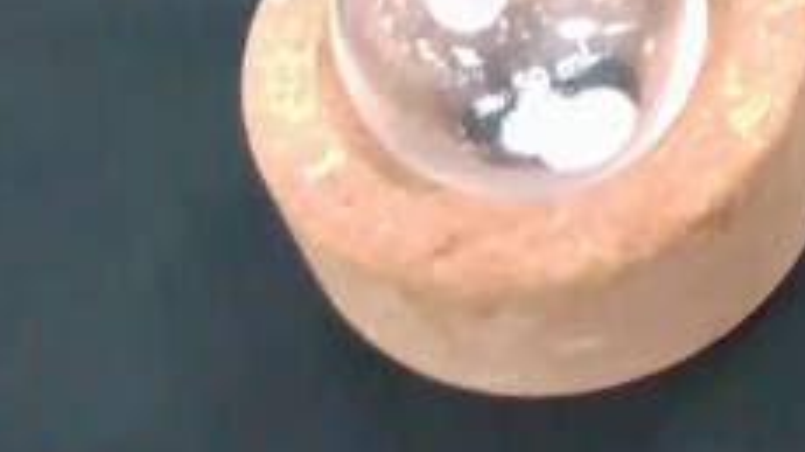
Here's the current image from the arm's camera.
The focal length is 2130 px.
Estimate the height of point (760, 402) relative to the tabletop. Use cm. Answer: roughly 0.0 cm
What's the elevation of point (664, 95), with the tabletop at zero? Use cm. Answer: roughly 3.2 cm
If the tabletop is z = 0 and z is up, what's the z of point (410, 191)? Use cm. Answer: roughly 3.0 cm
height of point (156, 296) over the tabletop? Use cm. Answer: roughly 0.0 cm
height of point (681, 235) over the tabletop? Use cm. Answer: roughly 2.8 cm
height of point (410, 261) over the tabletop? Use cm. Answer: roughly 2.9 cm
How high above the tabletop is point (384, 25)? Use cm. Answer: roughly 4.0 cm
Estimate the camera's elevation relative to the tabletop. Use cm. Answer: roughly 25.5 cm
